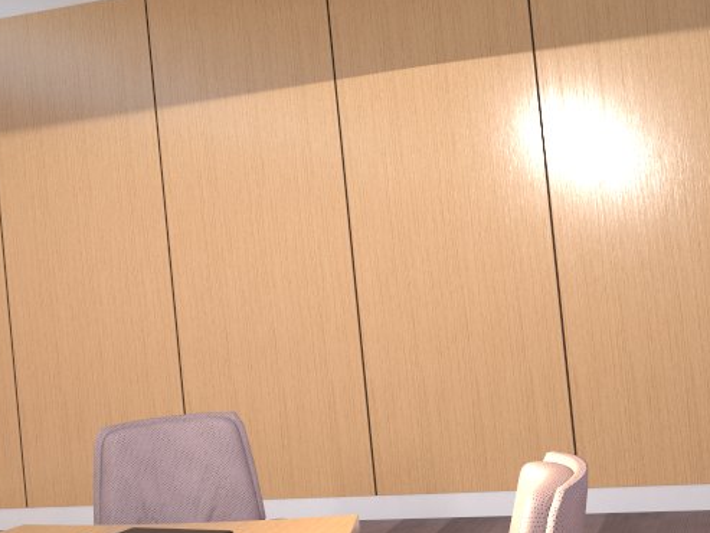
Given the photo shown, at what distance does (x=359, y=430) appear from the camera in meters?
6.93

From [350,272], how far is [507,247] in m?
0.87

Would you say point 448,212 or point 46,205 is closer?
point 448,212

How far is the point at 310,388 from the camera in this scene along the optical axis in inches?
276

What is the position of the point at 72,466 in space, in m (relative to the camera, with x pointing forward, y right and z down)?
(7.47, -1.65, 1.16)

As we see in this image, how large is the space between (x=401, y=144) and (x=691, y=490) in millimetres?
2297

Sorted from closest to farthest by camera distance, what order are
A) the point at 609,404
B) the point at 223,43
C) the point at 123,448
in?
1. the point at 123,448
2. the point at 609,404
3. the point at 223,43

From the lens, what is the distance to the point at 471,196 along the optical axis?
670 cm

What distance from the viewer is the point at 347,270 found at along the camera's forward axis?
22.7 feet

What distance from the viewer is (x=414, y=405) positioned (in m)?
6.83

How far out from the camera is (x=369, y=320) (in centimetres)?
689

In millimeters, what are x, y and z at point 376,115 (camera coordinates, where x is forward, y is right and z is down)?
(6838, 116, -809)

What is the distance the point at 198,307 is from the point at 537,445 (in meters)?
2.03

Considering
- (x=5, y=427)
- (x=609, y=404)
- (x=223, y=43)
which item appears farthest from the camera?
(x=5, y=427)

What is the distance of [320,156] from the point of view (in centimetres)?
694

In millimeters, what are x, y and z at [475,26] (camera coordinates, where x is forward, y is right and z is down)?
(6658, 632, -1254)

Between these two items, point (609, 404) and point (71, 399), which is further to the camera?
point (71, 399)

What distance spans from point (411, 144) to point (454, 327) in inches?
39.2

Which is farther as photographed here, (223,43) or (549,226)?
(223,43)

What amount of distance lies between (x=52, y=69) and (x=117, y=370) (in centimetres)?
180

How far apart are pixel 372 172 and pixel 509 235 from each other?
814 mm

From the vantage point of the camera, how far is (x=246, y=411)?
23.4 feet

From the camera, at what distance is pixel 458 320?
265 inches
